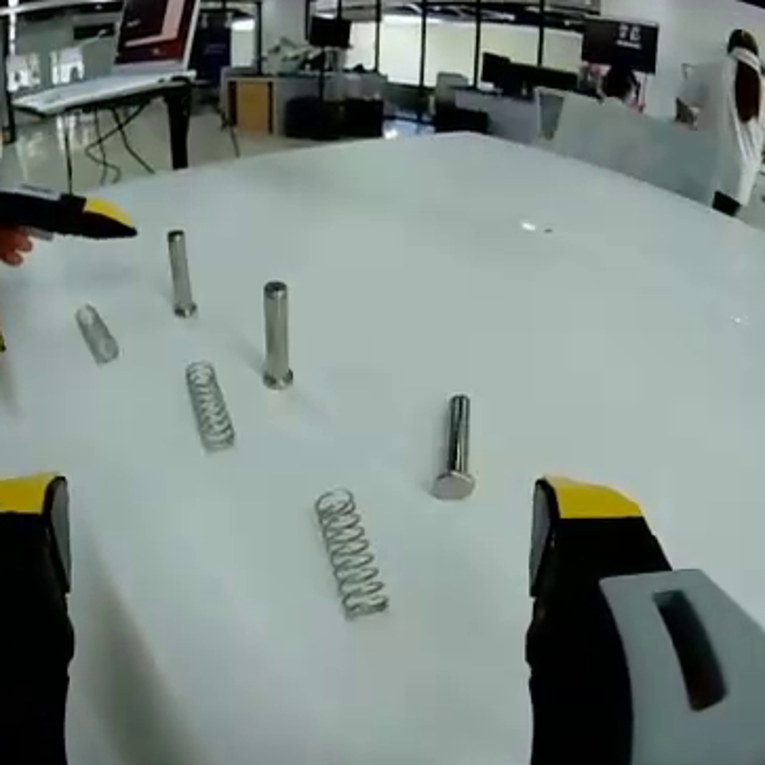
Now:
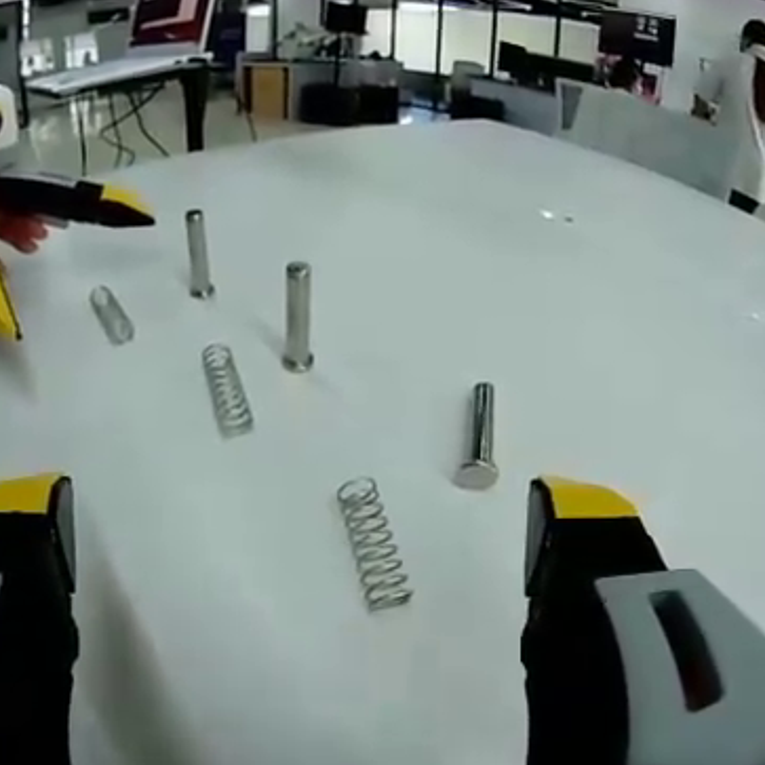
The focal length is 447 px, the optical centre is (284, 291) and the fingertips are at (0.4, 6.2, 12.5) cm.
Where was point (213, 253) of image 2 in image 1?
[195, 273]
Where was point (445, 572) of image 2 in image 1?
[423, 579]
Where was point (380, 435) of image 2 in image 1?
[359, 448]
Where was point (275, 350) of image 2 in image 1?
[255, 367]
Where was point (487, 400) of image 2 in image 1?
[464, 412]
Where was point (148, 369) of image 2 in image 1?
[133, 386]
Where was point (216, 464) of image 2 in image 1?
[201, 478]
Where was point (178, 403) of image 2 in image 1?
[162, 419]
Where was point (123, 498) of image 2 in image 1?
[114, 511]
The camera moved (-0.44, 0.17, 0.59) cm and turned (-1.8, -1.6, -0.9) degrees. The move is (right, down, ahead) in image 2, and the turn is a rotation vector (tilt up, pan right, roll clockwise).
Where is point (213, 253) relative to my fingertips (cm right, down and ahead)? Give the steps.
Match in image 1: (195, 273)
Lens distortion: small
Corrected for the turn = (195, 273) rotated by (1.8, 1.6, 0.9) degrees = (208, 258)
Parallax in x = 208 - 213 = -5 px, too small to triangulate
Depth ≈ 36.1 cm
Right of the camera = (x - centre x) · depth / focal length = (213 - 284) · 36.1 / 447 = -5.7 cm
Down from the camera = (y - centre y) · depth / focal length = (253 - 291) · 36.1 / 447 = -3.1 cm
Offset = (right, down, depth) - fingertips = (-5.7, -3.1, 36.1) - (0.4, 6.2, 12.5) = (-6.1, -9.3, 23.6) cm
Between the fingers? no
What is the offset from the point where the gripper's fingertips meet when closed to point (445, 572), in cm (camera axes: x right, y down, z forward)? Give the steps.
Match in image 1: (423, 579)
Lens distortion: too large to triangulate
Depth ≈ 13.2 cm
Right of the camera ≈ 5.9 cm
Down from the camera ≈ 10.3 cm
Offset = (right, down, depth) - fingertips = (5.9, 10.3, 13.2) - (0.4, 6.2, 12.5) = (5.5, 4.1, 0.7) cm
Between the fingers? no
